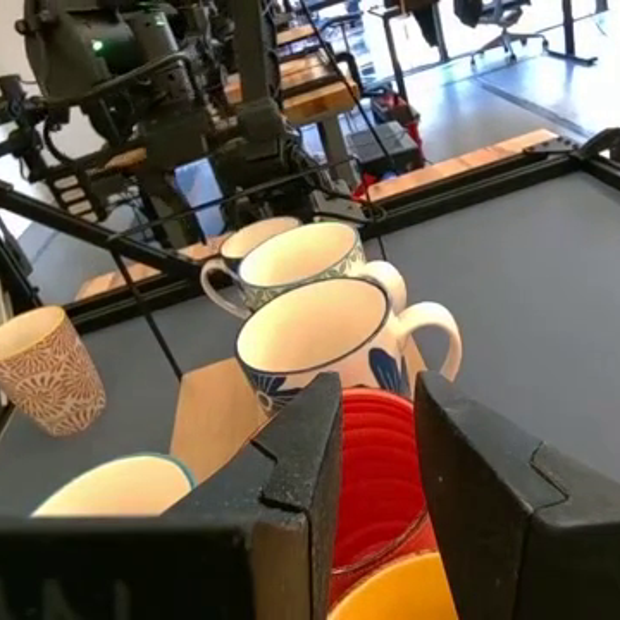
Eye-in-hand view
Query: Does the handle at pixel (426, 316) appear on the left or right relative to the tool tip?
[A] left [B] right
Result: B
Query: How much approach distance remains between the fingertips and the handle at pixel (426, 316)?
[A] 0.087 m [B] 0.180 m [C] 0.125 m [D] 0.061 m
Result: B
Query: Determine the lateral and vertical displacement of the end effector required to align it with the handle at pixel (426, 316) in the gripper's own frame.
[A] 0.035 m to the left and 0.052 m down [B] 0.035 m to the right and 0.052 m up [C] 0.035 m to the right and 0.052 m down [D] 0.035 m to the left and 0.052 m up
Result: C
